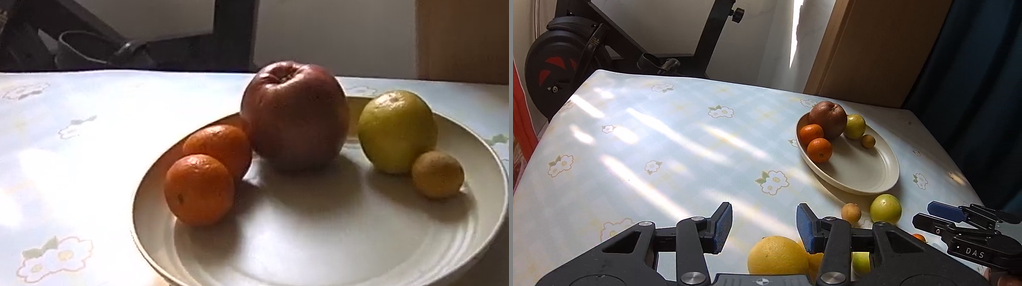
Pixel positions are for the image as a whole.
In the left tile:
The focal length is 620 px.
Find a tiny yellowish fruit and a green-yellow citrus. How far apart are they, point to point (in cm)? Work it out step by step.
Tiny yellowish fruit: pixel (438, 174), depth ≈ 31.9 cm
Green-yellow citrus: pixel (397, 130), depth ≈ 33.4 cm
Offset across the image ≈ 3.1 cm
Depth offset = 33.4 - 31.9 = 1.5 cm
Distance = sqrt(offset across the image^2 + depth offset^2) = sqrt(3.1^2 + 1.5^2) = 3.4 cm
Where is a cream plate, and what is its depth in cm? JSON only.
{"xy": [319, 256], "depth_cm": 30.6}
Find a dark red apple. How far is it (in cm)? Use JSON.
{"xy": [294, 115], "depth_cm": 33.7}
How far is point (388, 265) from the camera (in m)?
0.293
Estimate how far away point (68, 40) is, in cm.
76.5
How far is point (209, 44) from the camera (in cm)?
90.0
